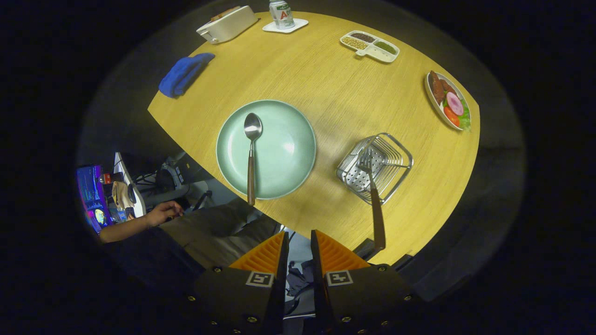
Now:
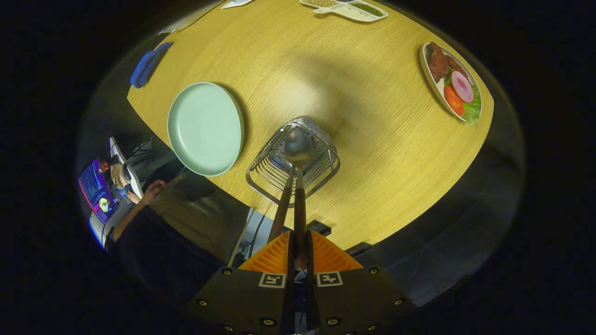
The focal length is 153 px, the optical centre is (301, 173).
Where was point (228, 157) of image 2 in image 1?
[293, 179]
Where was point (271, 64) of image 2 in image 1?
[333, 98]
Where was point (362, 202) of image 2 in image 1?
[407, 212]
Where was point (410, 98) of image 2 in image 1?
[425, 124]
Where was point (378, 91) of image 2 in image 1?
[406, 122]
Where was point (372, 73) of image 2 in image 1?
[401, 109]
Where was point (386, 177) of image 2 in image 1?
[422, 186]
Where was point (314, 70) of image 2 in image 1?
[365, 106]
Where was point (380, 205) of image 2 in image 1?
[420, 212]
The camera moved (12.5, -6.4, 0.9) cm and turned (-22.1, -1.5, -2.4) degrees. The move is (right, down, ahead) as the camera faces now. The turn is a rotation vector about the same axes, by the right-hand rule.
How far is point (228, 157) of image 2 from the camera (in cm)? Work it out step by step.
Same point in image 1: (293, 179)
Lens distortion: too large to triangulate
Estimated depth ≈ 25.8 cm
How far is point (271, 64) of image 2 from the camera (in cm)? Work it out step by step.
Same point in image 1: (333, 98)
Lens distortion: too large to triangulate
Estimated depth ≈ 17.3 cm
